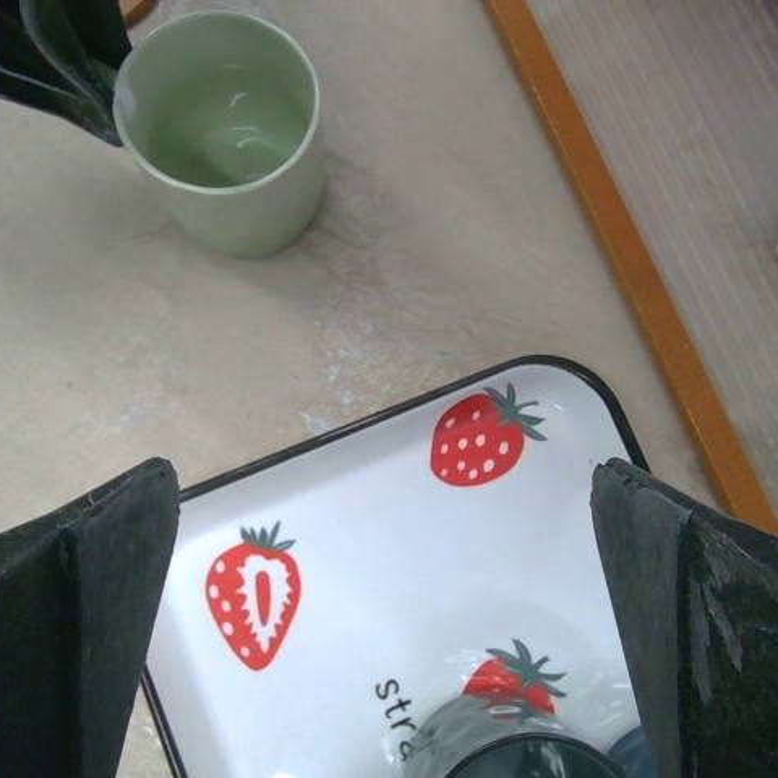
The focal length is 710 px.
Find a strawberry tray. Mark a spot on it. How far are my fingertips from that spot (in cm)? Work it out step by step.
Where the fingertips would meet: pixel (384, 472), depth ≈ 15.0 cm
Strawberry tray: pixel (386, 582), depth ≈ 35.0 cm
Forward = object depth − fingertip depth = 35.0 − 15.0 = 20.0 cm
Right of the fingertips ≈ -0.1 cm
Down from the fingertips ≈ 7.5 cm
Straight-line distance = √(forward² + right² + down²) = √(20.0² + (-0.1)² + 7.5²) = 21.4 cm
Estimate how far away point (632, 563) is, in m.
0.125
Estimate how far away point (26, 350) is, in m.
0.361
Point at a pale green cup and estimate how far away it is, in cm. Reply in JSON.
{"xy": [214, 104], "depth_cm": 35.7}
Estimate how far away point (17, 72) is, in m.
0.290
